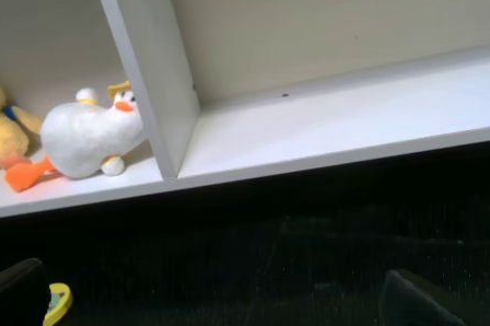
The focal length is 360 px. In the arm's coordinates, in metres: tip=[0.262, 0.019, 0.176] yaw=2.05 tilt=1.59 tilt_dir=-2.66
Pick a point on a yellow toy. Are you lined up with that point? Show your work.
Yellow toy: pixel (58, 305)
Where the gripper would land if lowered vertically: below the picture
Offset right in the picture ~ -0.193 m
Offset up in the picture ~ 0.147 m
Picture right, in the arm's axes = (cos(yaw), sin(yaw)) = (cos(2.05), sin(2.05)) = (-0.461, 0.887)
Picture up, in the arm's axes = (-sin(yaw), cos(yaw)) = (-0.887, -0.461)
Move = offset right * picture right + offset up * picture up = -0.193 * (-0.461, 0.887) + 0.147 * (-0.887, -0.461) = (-0.041, -0.239) m
New position = tip + move = (0.262, 0.019) + (-0.041, -0.239) = (0.221, -0.220) m
Length of the move = sqrt((-0.041)**2 + (-0.239)**2) = 0.242 m
Lined up (within 0.02 m)? 0.242 >= 0.02, so no
